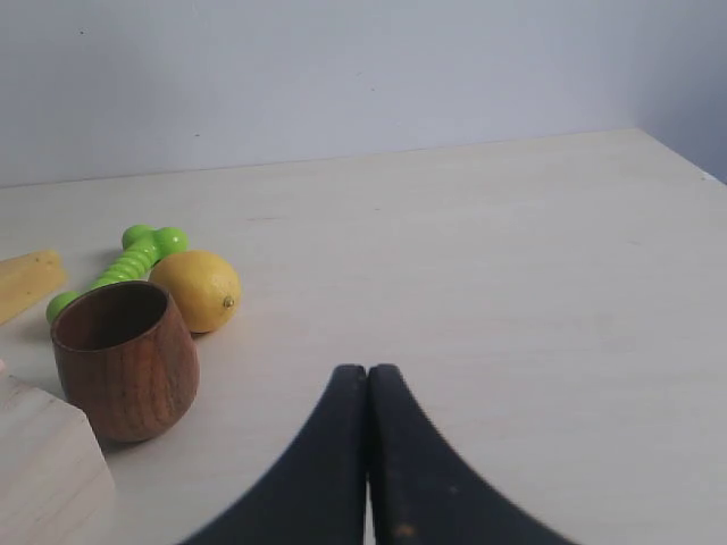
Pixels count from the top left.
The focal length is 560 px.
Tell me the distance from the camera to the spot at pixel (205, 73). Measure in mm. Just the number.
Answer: 619
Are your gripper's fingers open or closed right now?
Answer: Closed or nearly closed
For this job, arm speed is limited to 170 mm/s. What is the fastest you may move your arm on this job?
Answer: You may move your arm at up to 170 mm/s.
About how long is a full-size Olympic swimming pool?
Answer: An Olympic swimming pool is 50 metres long.
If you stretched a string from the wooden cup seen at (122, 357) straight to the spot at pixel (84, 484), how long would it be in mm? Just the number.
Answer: 64
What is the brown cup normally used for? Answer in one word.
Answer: Drinking
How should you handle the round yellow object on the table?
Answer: Grip it gently so it doesn't roll
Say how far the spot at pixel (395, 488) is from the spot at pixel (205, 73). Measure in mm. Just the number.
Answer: 616
